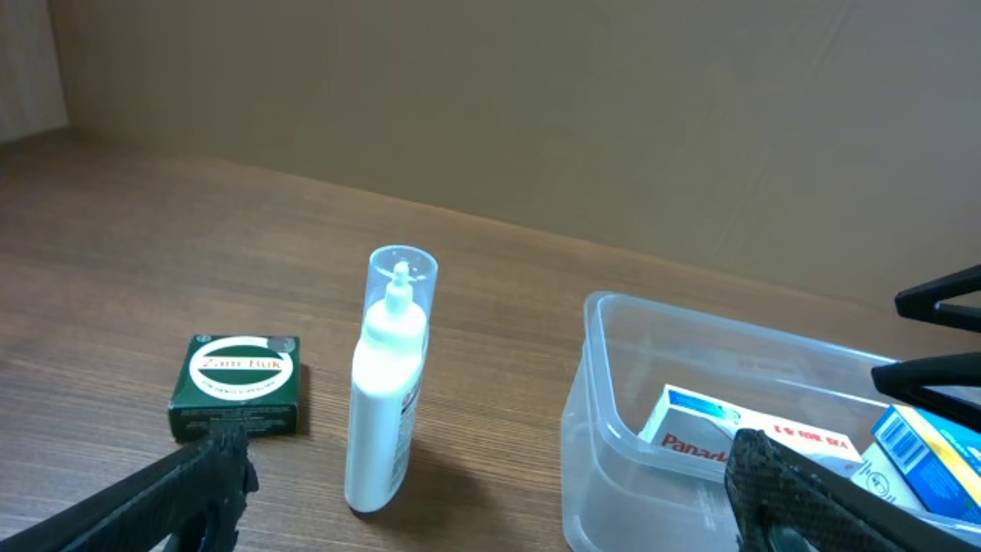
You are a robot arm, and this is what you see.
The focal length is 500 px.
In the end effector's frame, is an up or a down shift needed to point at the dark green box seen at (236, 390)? down
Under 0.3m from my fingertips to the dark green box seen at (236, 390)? yes
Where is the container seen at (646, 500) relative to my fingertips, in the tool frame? 6.8cm to the right; 11.0cm down; 8.1cm forward
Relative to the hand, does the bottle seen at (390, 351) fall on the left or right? left
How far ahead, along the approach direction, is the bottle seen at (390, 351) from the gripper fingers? 10.5cm
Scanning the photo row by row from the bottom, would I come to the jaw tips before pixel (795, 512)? no
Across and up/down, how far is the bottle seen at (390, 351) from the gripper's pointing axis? 4.2cm to the left; 4.9cm down
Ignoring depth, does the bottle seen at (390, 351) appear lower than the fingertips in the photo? no
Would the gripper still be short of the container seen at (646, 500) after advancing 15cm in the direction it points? no
